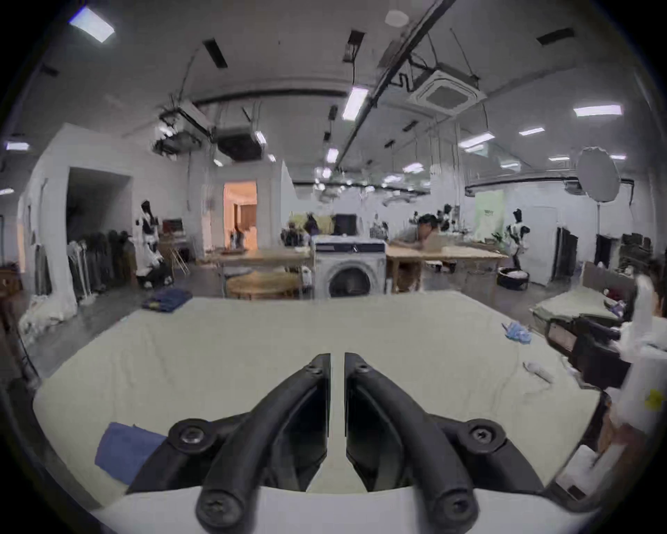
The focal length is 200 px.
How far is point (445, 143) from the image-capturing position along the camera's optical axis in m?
5.374

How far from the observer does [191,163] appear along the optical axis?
4483 millimetres

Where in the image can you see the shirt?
(124, 453)

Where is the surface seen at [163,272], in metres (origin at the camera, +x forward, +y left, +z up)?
(2.656, 3.013, -0.093)

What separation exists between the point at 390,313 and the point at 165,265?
3.833 metres

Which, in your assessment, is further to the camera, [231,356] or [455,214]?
[455,214]

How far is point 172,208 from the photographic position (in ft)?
13.980

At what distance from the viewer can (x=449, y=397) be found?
373mm

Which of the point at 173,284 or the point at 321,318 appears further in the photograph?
the point at 173,284

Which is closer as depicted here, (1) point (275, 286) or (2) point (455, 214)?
(1) point (275, 286)

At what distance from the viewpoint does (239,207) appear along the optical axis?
6041mm

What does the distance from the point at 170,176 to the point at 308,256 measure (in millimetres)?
5664

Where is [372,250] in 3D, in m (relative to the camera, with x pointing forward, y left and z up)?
(1.555, -0.305, 0.133)

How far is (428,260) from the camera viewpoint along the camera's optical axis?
65.20 inches

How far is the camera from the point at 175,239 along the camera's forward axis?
415.6 cm

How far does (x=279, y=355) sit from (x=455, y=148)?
26.296 feet

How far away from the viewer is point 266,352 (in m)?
0.599

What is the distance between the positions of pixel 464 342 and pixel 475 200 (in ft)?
18.567
